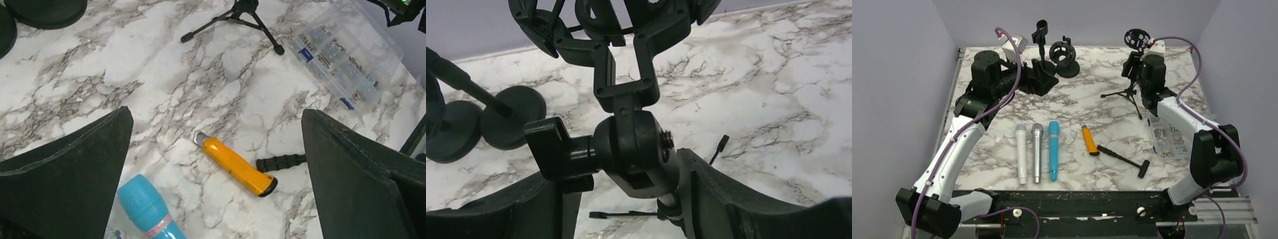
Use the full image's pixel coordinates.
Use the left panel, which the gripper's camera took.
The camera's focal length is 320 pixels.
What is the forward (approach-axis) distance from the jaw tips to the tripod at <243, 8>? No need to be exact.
37 centimeters
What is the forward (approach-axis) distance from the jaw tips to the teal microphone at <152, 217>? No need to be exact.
3 centimeters
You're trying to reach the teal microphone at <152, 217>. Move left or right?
left
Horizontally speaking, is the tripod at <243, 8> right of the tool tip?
yep
